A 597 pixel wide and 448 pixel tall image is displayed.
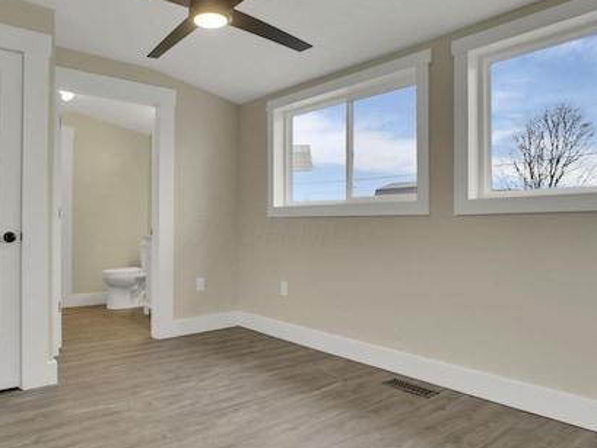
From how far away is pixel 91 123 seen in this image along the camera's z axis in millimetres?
5779

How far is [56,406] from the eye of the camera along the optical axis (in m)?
2.44

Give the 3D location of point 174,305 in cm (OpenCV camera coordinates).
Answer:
(-113, 74, 406)

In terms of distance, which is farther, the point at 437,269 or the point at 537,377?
the point at 437,269

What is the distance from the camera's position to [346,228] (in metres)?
3.60

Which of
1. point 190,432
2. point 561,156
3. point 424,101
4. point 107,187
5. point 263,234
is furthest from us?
point 107,187

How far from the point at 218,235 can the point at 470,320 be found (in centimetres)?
250

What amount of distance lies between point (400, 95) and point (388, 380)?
79.4 inches

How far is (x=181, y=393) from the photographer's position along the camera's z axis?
8.80ft

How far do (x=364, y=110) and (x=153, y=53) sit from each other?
1744 mm

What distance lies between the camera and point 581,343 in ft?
7.81

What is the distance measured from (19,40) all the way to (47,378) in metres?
2.09

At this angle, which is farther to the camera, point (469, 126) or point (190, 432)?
point (469, 126)

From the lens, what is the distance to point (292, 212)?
159 inches

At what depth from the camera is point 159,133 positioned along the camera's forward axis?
13.1 ft

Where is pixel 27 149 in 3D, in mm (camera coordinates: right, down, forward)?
(-1664, -455, 2709)

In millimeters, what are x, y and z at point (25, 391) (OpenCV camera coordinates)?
(-1649, 1013, 2646)

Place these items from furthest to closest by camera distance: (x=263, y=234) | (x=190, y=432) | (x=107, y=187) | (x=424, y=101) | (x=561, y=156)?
1. (x=107, y=187)
2. (x=263, y=234)
3. (x=424, y=101)
4. (x=561, y=156)
5. (x=190, y=432)

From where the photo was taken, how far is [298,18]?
290 centimetres

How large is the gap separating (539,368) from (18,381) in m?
3.03

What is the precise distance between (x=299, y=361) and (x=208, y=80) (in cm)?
256

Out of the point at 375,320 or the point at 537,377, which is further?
the point at 375,320

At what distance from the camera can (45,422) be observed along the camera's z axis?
7.35ft
